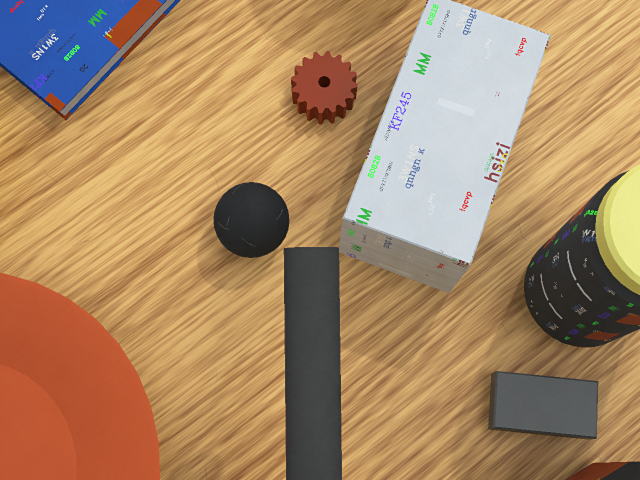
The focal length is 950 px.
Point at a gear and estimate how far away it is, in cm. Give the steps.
Pixel: (324, 87)
Edge pixels: (292, 90), (357, 85)
Size in the image = √((357 - 292)² + (90 - 85)²) = 65 px
Actual size ≈ 3.6 cm
Distance = focal length × actual size / size in the image = 950 × 3.6 / 65 = 52.6 cm
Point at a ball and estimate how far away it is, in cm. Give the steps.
Pixel: (251, 220)
Edge pixels: (213, 220), (288, 220)
Size in the image = 288 - 213 = 75 px
Actual size ≈ 3.9 cm
Distance = focal length × actual size / size in the image = 950 × 3.9 / 75 = 49.4 cm
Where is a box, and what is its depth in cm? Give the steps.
Pixel: (442, 144)
Edge pixels: (395, 272), (487, 13)
Size in the image = √((487 - 395)² + (272 - 13)²) = 275 px
Actual size ≈ 13.9 cm
Distance = focal length × actual size / size in the image = 950 × 13.9 / 275 = 48.0 cm
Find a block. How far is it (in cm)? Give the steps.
Pixel: (543, 405)
Edge pixels: (490, 400), (597, 410)
Size in the image = √((597 - 490)² + (410 - 400)²) = 107 px
Actual size ≈ 5.4 cm
Distance = focal length × actual size / size in the image = 950 × 5.4 / 107 = 47.9 cm
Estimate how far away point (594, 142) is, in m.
0.531
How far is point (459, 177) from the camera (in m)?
0.451
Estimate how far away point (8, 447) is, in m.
0.486
